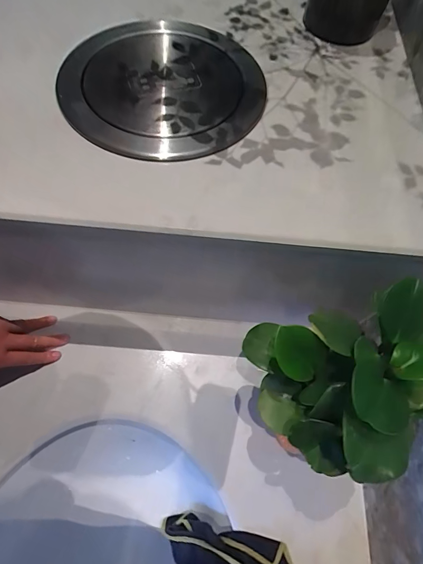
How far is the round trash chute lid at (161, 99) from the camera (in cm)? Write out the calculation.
Opposite edges: (55, 91), (267, 91)
Actual size ≈ 23.6 cm
Size in pixels = 267 - 55 = 212 px
Focal length ≈ 330 px
Depth = focal length * actual size / size in pixels = 330 * 23.6 / 212 = 36.7 cm
